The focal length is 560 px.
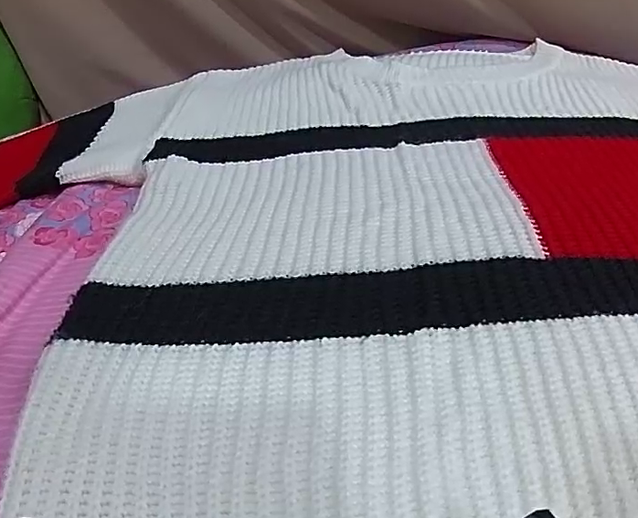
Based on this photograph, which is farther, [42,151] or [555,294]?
[42,151]

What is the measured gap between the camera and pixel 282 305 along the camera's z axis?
0.716 feet

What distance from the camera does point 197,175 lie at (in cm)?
32.4

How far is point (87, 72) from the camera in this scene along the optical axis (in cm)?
59.0

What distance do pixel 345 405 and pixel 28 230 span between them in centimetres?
23.1

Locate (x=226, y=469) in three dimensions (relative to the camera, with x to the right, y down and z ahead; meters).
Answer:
(-0.028, 0.063, 0.159)

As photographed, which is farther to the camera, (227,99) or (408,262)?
(227,99)

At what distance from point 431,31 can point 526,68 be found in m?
0.164

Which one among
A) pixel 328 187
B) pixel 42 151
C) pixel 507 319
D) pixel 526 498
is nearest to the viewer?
pixel 526 498

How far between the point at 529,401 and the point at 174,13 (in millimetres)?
535

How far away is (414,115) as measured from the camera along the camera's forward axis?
35.9 cm

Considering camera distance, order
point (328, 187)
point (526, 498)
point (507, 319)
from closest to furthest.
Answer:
point (526, 498) < point (507, 319) < point (328, 187)

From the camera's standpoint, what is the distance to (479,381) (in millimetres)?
178

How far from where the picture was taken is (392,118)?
1.184 ft

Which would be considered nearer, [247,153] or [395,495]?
[395,495]

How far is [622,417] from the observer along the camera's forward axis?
6.23 inches

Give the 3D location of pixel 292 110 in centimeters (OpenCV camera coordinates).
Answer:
(-1.7, -10.4, 38.3)

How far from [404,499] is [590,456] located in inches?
2.34

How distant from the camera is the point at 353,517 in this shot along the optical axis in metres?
0.143

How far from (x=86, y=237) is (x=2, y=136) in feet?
1.314

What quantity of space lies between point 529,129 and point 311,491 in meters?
0.270

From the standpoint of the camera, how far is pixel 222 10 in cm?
54.6

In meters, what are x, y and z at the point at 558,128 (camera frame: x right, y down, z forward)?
(0.151, -0.087, 0.330)
